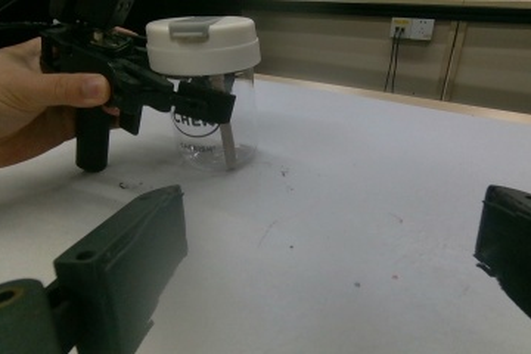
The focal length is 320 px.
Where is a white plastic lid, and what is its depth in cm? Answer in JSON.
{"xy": [199, 46], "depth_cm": 21.5}
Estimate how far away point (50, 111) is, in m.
0.238
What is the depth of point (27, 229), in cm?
21.5
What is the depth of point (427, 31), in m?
1.334
